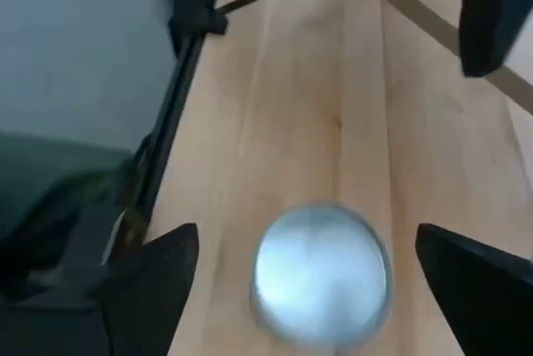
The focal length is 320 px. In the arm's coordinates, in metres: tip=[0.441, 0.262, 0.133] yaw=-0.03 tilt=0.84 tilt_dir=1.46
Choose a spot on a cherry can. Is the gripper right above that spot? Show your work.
Cherry can: at (321, 264)
Spot straight below the gripper: (295, 265)
Offset right in the image ≈ 0.012 m
Offset up in the image ≈ 0.000 m
Image right, in the arm's axes = (cos(yaw), sin(yaw)) = (cos(-0.03), sin(-0.03)) = (1.000, -0.030)
Image up, in the arm's axes = (-sin(yaw), cos(yaw)) = (0.030, 1.000)
Move = offset right × image right + offset up × image up = 0.012 × (1.000, -0.030) + 0.000 × (0.030, 1.000) = (0.012, 0.000) m
Goal = tip + move = (0.441, 0.262) + (0.012, 0.000) = (0.453, 0.262) m
Length of the move = √(0.012² + 0.000²) = 0.012 m
Lined up (within 0.02 m)? 0.012 < 0.02, so yes
